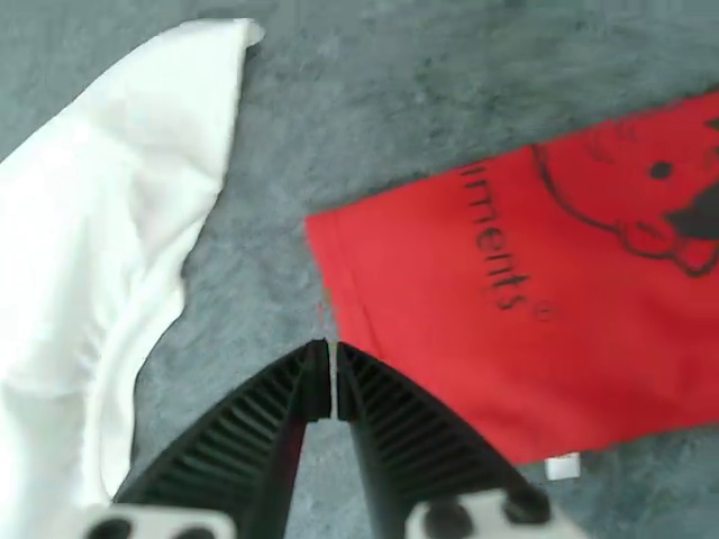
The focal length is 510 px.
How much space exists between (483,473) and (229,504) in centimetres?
4.1

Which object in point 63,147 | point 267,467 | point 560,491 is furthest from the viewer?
point 560,491

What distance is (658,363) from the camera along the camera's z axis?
0.799 ft

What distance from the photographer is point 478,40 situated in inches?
9.71

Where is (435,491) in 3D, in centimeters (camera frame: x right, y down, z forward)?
(1.2, 3.5, 8.2)

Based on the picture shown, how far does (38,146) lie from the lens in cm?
23.6

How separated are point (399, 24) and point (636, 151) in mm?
129

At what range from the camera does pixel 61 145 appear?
0.760ft

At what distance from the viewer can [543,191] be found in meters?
0.245

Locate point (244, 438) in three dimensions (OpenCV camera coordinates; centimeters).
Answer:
(-2.1, 3.2, 9.5)

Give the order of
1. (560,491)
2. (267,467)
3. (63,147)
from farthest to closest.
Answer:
(560,491) → (63,147) → (267,467)

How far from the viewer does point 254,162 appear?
26.6 centimetres

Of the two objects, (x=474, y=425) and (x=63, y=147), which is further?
(x=474, y=425)

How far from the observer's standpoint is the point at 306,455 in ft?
0.900

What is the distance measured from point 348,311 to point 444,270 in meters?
0.054

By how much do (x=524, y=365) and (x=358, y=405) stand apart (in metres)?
0.168

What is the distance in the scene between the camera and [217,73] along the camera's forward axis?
24.2 centimetres

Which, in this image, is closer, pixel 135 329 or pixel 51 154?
pixel 51 154

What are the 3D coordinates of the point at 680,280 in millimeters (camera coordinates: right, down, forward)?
(151, 5, 239)

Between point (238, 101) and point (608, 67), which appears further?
point (238, 101)

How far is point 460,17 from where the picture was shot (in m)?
0.247

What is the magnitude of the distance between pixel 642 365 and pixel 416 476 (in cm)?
20.4

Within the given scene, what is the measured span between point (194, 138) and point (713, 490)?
1.009 feet
